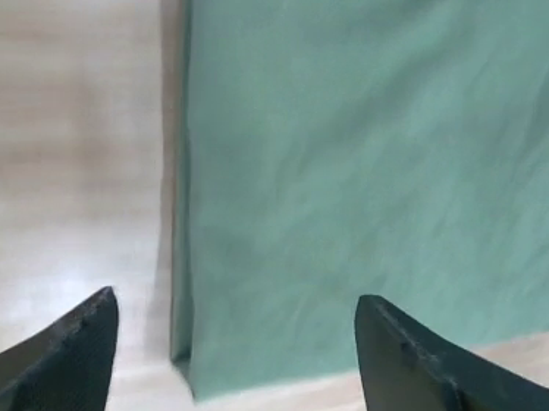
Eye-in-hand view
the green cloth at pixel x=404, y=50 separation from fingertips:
13.1 cm.
